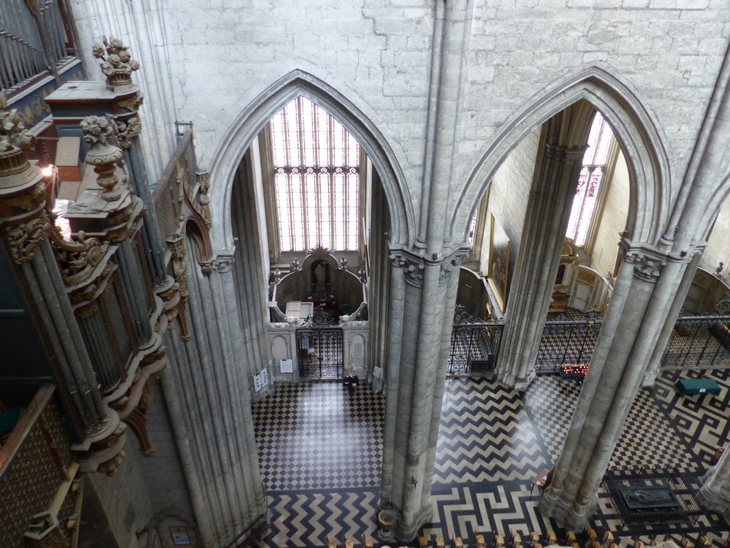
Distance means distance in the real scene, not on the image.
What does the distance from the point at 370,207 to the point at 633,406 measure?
692 cm

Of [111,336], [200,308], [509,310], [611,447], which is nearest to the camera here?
[111,336]

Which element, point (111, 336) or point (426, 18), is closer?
point (111, 336)

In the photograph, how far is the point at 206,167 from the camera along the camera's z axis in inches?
244

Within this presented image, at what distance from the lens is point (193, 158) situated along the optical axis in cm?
603

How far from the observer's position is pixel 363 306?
12414 mm

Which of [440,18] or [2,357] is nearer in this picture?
[2,357]

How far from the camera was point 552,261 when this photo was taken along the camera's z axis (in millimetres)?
10680

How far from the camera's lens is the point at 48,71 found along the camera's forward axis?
4762 millimetres

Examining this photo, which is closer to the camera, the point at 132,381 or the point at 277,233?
the point at 132,381

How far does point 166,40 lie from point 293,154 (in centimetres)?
888

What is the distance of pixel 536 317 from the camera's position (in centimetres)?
1128

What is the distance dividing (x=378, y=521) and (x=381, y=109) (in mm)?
6512

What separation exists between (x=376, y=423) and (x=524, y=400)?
10.7 ft

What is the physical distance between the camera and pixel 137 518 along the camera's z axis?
21.4ft

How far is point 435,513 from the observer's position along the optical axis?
31.1 feet

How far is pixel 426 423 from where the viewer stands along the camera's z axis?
7.97 m

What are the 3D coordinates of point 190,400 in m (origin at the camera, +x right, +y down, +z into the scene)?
(-2.16, 1.57, 6.98)

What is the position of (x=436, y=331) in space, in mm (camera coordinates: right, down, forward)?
(909, 737, 7184)

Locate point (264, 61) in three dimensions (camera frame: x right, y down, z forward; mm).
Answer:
(-1027, -2173, 5754)

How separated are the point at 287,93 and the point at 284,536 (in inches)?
270

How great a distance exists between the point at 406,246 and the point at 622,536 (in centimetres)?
636

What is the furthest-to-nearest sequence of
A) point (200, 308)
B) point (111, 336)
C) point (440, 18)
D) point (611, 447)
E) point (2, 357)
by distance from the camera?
1. point (611, 447)
2. point (200, 308)
3. point (440, 18)
4. point (111, 336)
5. point (2, 357)
